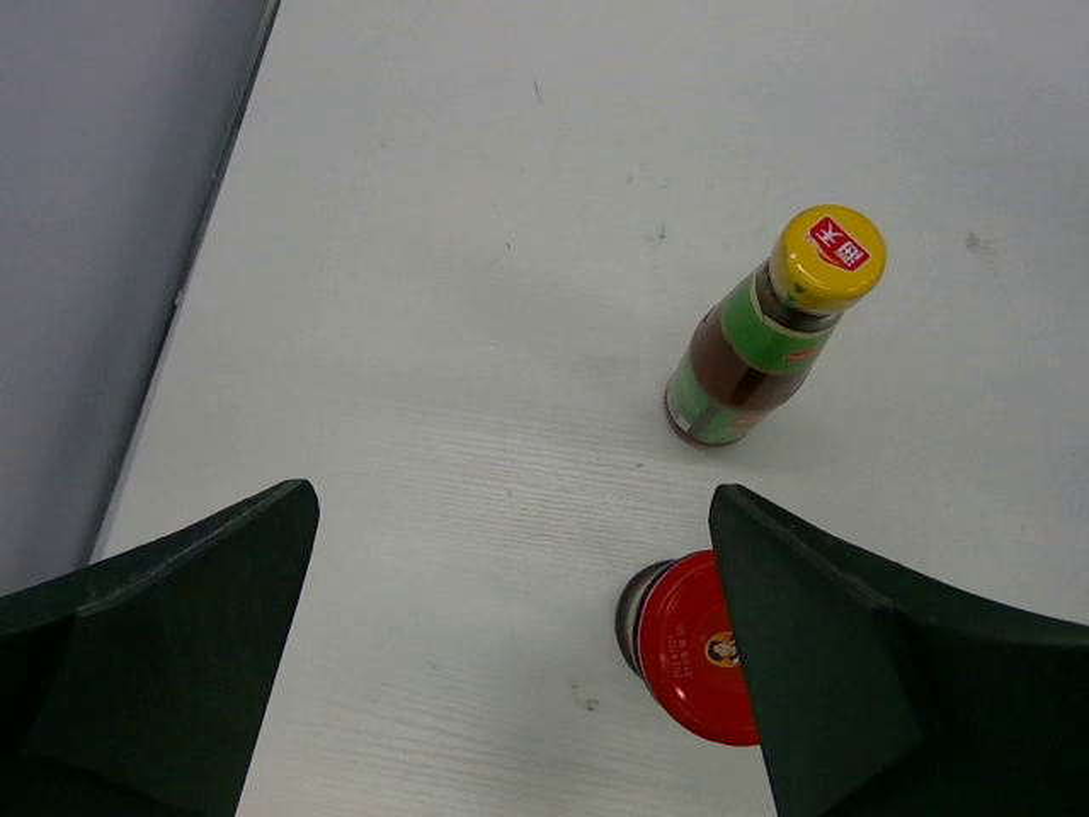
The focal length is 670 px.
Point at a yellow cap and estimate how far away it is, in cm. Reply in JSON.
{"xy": [826, 262], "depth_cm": 19.7}
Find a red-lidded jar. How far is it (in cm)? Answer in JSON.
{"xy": [674, 630], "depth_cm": 22.6}
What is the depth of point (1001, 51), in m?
0.43
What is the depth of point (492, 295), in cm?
40.4
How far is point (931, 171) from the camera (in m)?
0.41
